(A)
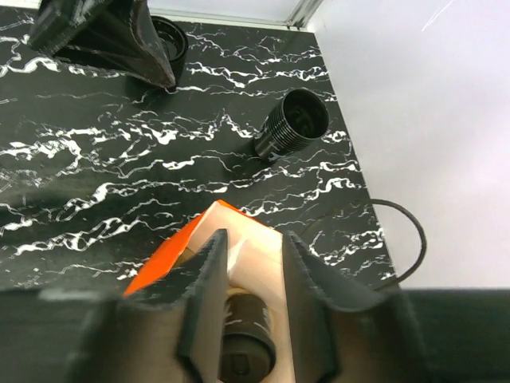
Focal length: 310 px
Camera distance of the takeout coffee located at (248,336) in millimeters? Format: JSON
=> {"value_mm": 371}
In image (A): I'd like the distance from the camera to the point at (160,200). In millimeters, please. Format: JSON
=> {"value_mm": 499}
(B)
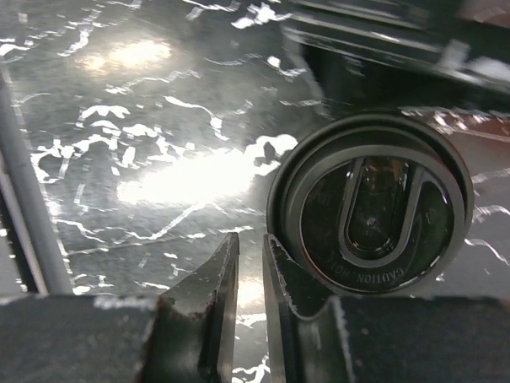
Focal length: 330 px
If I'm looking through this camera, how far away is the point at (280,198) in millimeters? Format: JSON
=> {"value_mm": 180}
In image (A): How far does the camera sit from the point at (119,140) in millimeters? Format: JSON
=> {"value_mm": 497}
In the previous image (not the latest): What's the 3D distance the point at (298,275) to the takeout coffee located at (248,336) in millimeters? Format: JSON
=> {"value_mm": 314}
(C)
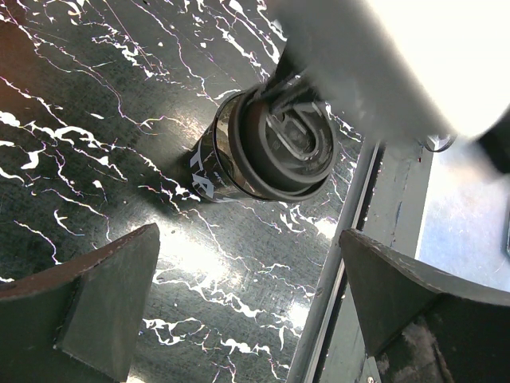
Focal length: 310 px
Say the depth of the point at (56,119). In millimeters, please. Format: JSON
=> {"value_mm": 249}
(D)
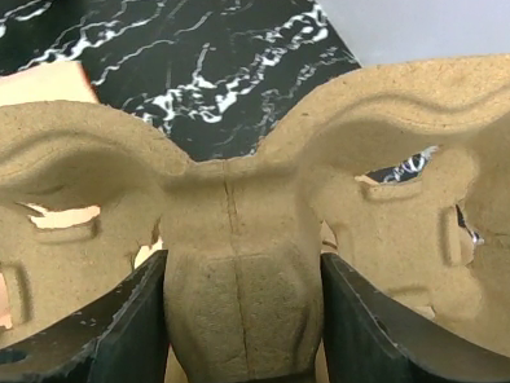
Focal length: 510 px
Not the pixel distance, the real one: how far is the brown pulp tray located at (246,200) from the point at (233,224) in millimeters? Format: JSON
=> {"value_mm": 6}
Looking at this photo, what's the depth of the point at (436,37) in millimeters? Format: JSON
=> {"value_mm": 530}
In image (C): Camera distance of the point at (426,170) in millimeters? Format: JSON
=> {"value_mm": 537}
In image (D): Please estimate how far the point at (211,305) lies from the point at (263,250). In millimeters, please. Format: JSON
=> {"value_mm": 17}
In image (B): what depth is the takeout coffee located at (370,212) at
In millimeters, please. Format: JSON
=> {"value_mm": 169}
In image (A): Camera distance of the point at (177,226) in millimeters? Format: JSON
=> {"value_mm": 500}
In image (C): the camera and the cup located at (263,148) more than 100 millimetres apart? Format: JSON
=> {"value": true}
